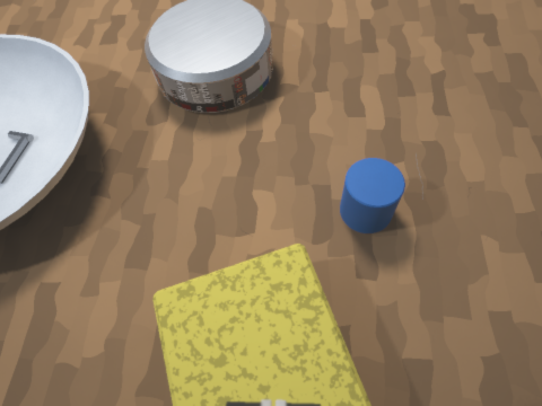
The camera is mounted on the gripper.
Tell me whether the hex key at (12, 155) is closer to the camera than the cylinder at (370, 194).
[a] No [b] Yes
Answer: a
Which is closest to the camera between the can at (210, 54) and the sponge at (255, 336)?
[a] the sponge [b] the can
Answer: a
Tell me: the point at (349, 227) or the point at (392, 371), which is nearer the camera?
[a] the point at (349, 227) [b] the point at (392, 371)
Answer: b
How far is it from the cylinder at (370, 194) over to the sponge at (255, 336)?
[a] 15.8 cm [b] 8.7 cm [c] 2.7 cm [d] 4.8 cm
Answer: b
